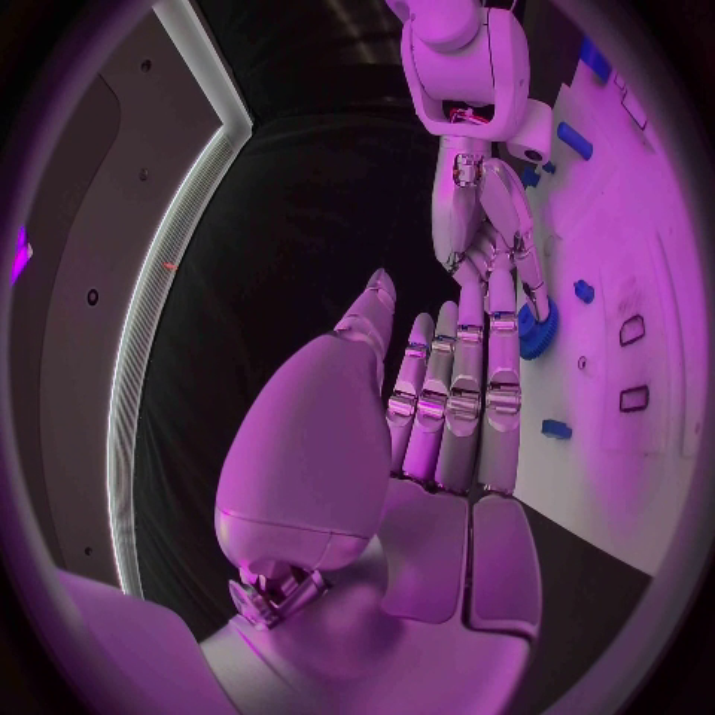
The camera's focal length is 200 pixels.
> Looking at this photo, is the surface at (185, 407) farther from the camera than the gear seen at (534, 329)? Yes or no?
Yes.
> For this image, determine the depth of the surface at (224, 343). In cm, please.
73.5 cm.
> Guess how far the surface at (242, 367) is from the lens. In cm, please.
70.0 cm.
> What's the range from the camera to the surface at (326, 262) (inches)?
27.6 in.
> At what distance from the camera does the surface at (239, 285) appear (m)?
0.769 m.
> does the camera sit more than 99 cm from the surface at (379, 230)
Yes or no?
No.
